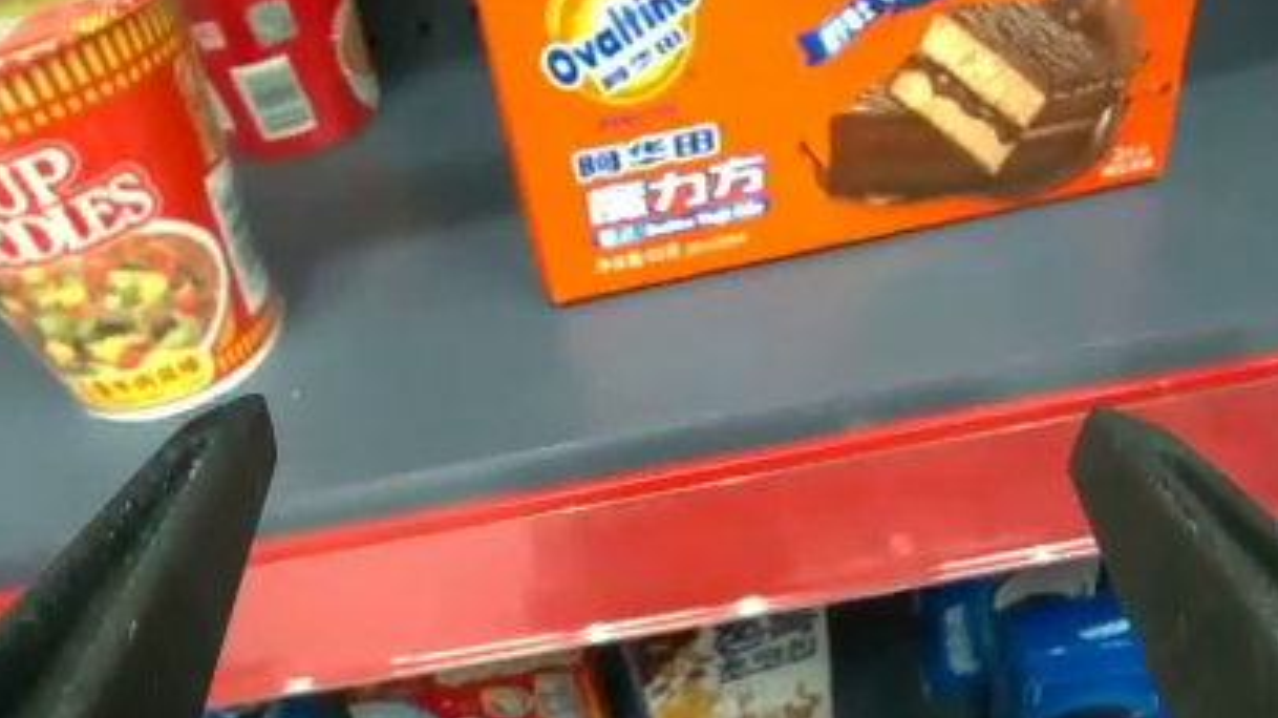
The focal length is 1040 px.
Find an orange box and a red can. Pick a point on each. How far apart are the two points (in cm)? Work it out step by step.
Orange box: pixel (791, 86), depth ≈ 26.3 cm
Red can: pixel (14, 92), depth ≈ 22.8 cm
Difference across the image ≈ 17.9 cm
Depth difference = 26.3 − 22.8 = 3.5 cm
Straight-line distance = √(difference across the image² + depth difference²) = √(17.9² + 3.5²) = 18.2 cm
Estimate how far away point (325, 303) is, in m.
0.328
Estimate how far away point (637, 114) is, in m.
0.263
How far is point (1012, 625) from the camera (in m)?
0.544
